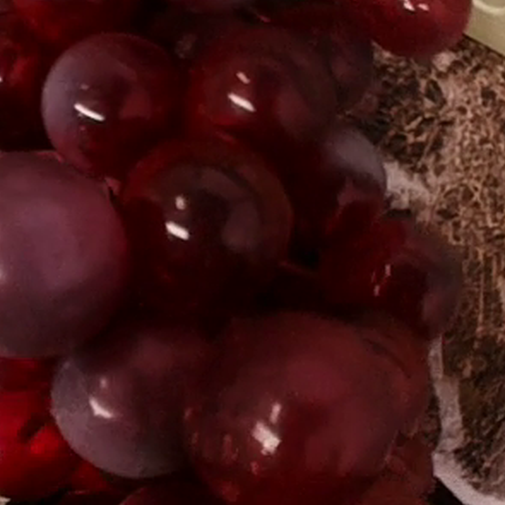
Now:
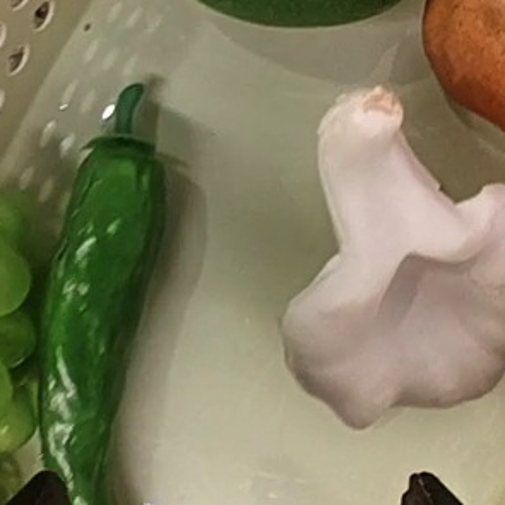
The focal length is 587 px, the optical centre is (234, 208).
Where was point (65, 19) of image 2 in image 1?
out of view
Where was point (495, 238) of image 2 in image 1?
out of view
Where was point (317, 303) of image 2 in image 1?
out of view
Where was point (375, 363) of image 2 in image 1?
out of view
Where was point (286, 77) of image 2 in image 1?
out of view
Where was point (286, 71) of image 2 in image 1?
out of view
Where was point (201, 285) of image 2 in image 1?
out of view
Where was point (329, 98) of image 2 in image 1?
out of view
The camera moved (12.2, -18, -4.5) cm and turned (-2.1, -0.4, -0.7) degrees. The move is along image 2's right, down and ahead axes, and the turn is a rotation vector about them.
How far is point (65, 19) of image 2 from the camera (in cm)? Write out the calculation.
Same point in image 1: out of view, so can't triangulate
Estimated depth ≈ 16.9 cm
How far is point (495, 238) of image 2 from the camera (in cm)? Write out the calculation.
Same point in image 1: out of view, so can't triangulate
Estimated depth ≈ 13.1 cm
